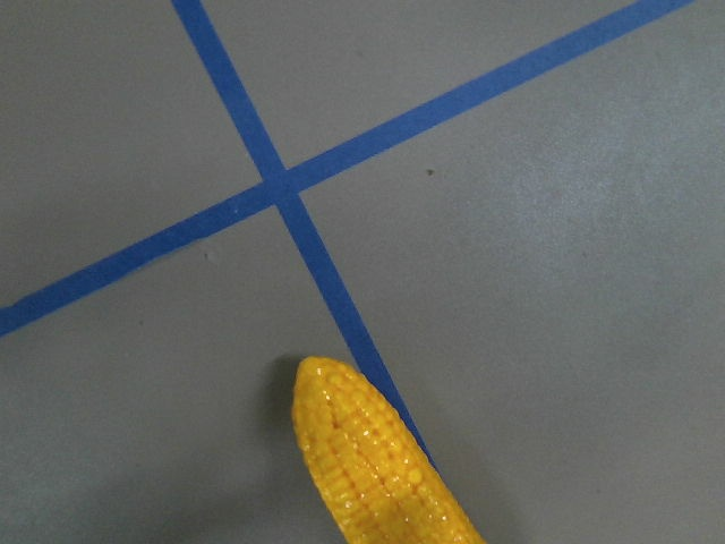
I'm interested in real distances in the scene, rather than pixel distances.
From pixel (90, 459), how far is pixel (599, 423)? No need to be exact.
The direct distance between pixel (90, 459) and pixel (599, 423) works out to 0.21 m.
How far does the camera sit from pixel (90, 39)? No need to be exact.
The distance from the camera to pixel (90, 39) is 0.20 m.
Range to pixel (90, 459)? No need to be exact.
Seen from the camera, pixel (90, 459) lies at a depth of 0.21 m.
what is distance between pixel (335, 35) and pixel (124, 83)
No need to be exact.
Going straight from pixel (335, 35) to pixel (124, 83) covers 0.08 m.
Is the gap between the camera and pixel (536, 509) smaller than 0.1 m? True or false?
false
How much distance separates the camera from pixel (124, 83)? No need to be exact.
The image puts pixel (124, 83) at a depth of 0.20 m.
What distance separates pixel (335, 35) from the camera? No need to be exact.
The estimated depth of pixel (335, 35) from the camera is 0.21 m.
